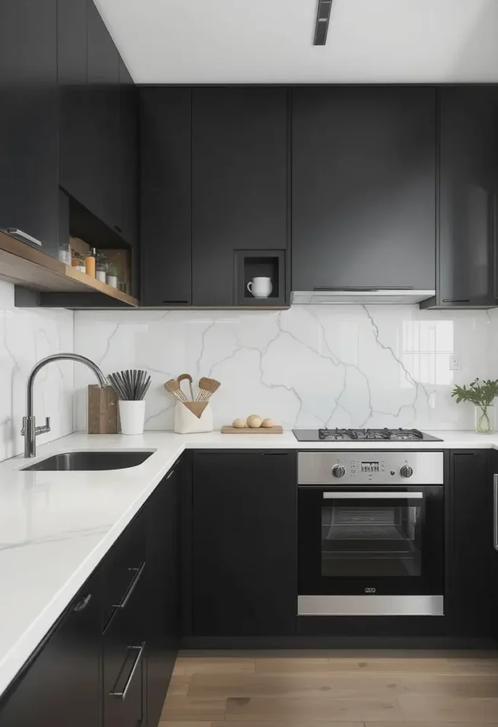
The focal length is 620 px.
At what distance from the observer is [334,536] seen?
2.84 meters

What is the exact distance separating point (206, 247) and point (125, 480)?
1522 mm

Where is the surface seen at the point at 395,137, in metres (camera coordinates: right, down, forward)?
(0.72, -1.11, 3.05)

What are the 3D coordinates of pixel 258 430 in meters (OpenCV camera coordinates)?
(0.05, 0.34, 3.17)

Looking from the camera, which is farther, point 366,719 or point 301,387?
point 301,387

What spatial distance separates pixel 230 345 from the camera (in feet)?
11.1

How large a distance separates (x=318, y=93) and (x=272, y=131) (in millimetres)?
290

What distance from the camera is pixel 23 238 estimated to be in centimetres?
152

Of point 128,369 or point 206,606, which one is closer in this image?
point 206,606

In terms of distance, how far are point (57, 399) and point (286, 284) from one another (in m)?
1.25

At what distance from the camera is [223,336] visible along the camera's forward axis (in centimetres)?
337

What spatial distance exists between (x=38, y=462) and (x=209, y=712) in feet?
3.74

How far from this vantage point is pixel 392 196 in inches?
120

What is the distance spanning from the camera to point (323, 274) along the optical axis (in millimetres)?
3050

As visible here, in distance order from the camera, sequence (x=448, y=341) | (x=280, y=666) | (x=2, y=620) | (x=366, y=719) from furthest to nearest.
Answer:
(x=448, y=341), (x=280, y=666), (x=366, y=719), (x=2, y=620)

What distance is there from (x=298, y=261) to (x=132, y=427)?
1.15 m

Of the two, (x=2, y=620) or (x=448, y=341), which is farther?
(x=448, y=341)

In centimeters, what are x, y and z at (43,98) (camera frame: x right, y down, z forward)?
(-57, -73, 172)

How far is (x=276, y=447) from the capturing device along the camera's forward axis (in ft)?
9.22

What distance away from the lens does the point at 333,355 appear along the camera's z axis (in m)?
3.37

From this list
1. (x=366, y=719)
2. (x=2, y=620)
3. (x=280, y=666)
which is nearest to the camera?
(x=2, y=620)

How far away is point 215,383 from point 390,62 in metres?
1.73

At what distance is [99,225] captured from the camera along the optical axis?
2480 mm
